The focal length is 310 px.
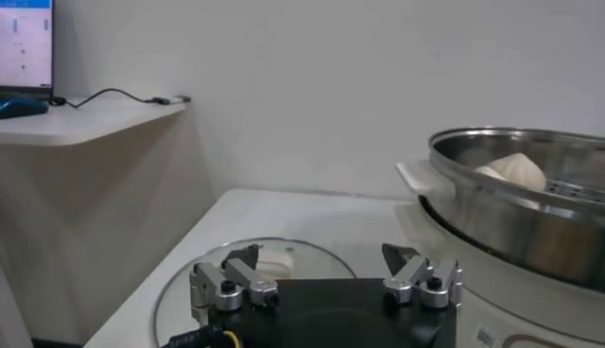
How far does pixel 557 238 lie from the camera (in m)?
0.25

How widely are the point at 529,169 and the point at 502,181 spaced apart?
0.584ft

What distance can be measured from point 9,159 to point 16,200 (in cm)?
13.3

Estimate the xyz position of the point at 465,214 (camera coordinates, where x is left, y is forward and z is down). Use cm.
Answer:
(-15.8, 30.5, 3.7)

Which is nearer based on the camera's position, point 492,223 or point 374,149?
point 492,223

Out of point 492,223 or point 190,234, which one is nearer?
point 492,223

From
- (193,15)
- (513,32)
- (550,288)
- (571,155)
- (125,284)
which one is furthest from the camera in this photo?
(125,284)

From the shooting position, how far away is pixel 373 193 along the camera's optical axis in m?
0.74

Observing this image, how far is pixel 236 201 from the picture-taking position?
71.1cm

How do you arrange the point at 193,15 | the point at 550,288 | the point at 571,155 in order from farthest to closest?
the point at 193,15, the point at 571,155, the point at 550,288

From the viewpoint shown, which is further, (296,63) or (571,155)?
(296,63)

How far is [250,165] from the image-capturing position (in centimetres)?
76.1

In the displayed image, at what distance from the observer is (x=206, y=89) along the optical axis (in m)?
0.70

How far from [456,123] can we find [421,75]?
12.9cm

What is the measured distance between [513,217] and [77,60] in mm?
900

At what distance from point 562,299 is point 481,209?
94mm

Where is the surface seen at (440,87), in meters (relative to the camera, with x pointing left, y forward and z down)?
(-0.277, 0.636, -0.184)

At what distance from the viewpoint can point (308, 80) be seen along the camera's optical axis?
668mm

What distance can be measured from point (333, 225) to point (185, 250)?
0.28 metres

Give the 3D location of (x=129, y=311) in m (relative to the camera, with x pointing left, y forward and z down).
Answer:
(0.233, 0.407, 0.178)

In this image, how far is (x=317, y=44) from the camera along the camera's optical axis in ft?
2.10

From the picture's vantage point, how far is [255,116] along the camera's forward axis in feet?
2.34

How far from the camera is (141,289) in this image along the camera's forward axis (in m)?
0.45
